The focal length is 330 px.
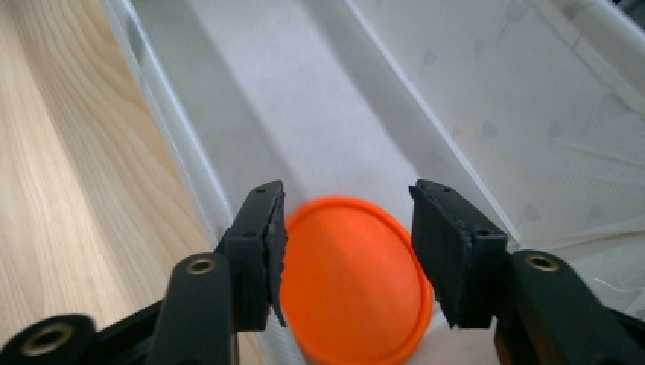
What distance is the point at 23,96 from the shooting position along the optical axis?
0.313 meters

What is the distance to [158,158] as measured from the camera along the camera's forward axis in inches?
12.32

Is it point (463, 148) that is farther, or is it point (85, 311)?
point (463, 148)

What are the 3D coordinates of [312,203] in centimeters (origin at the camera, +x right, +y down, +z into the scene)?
(-0.8, 1.9, 29.5)

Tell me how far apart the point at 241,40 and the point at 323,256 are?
26.6 centimetres

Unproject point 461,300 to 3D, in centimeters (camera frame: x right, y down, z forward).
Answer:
(3.2, 2.7, 7.6)

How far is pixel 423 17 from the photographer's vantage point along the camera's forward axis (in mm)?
345

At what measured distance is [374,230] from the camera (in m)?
0.294

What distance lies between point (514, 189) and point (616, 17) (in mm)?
164

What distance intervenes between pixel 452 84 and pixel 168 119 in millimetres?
305

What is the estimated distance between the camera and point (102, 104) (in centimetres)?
32.3

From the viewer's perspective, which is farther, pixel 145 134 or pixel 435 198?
pixel 145 134

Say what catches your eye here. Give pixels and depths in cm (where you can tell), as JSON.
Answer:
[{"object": "round orange disc", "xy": [350, 297]}, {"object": "bin", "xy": [533, 114], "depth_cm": 28.9}]

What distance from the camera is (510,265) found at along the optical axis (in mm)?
70

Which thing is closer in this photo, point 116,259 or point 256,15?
point 116,259

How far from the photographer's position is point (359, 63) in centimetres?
40.0

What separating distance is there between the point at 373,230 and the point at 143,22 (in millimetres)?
340

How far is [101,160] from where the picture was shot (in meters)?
0.303
